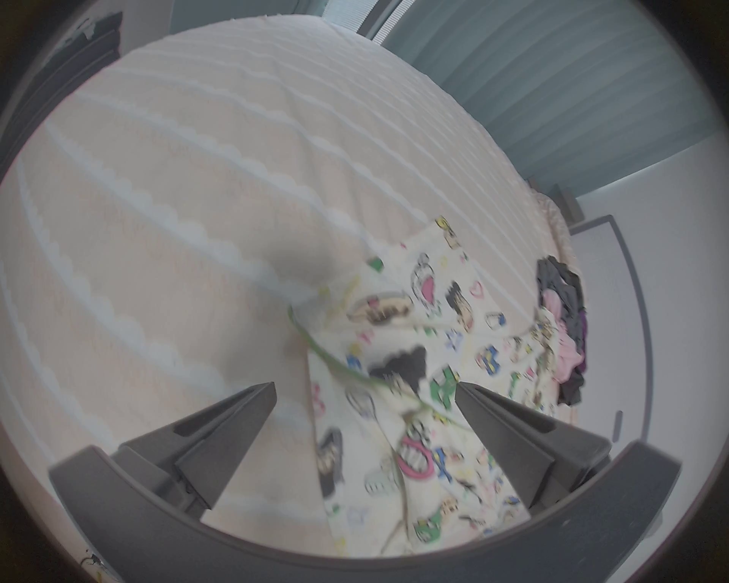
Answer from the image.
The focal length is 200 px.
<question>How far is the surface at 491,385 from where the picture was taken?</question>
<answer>Around 0.204 m.</answer>
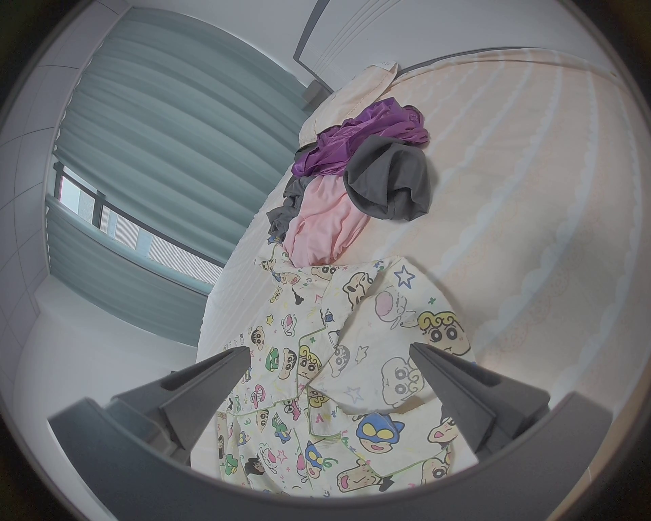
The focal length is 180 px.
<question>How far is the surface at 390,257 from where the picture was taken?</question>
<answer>Around 0.213 m.</answer>
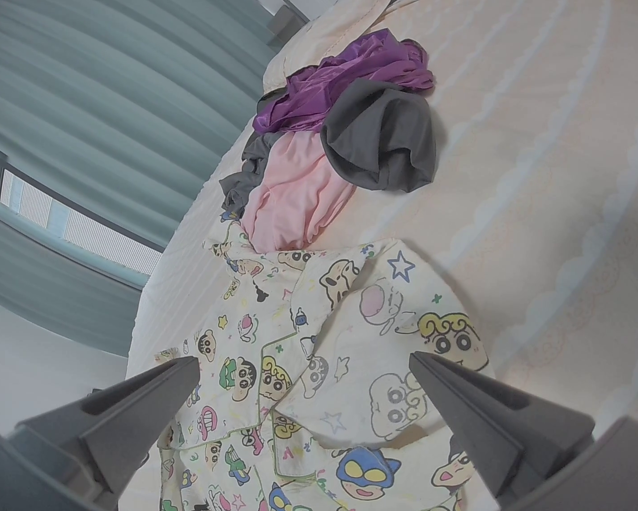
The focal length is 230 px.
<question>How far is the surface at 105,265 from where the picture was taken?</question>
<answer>Around 1.360 m.</answer>
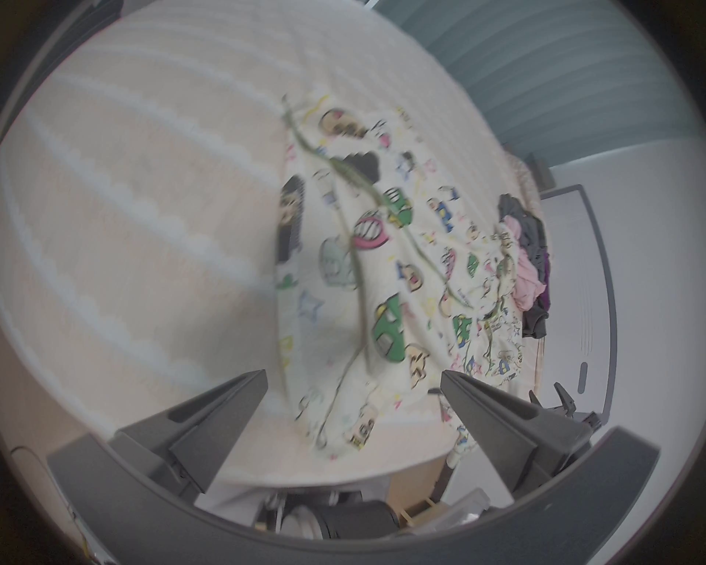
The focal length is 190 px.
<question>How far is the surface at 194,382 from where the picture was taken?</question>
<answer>Around 0.092 m.</answer>
